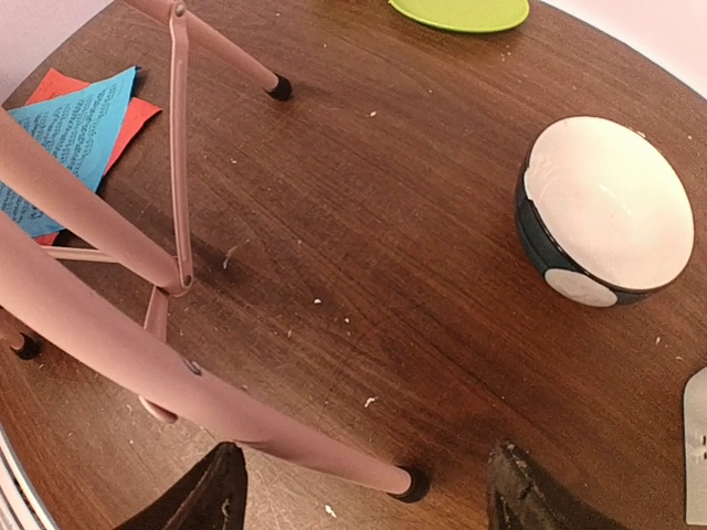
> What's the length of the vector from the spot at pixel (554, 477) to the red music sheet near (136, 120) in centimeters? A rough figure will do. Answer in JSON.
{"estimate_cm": 43}
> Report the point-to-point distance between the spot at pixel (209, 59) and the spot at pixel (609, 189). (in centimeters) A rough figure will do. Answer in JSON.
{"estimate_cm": 38}
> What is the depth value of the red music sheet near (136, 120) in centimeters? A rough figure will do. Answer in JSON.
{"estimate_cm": 30}
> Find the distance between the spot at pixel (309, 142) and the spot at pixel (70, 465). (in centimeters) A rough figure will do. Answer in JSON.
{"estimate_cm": 31}
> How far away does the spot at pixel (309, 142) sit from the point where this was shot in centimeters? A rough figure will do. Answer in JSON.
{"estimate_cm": 27}
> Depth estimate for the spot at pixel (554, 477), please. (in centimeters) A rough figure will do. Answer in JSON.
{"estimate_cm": 17}
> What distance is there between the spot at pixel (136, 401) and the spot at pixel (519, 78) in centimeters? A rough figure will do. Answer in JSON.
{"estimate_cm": 39}
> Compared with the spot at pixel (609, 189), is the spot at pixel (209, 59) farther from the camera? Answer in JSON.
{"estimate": true}
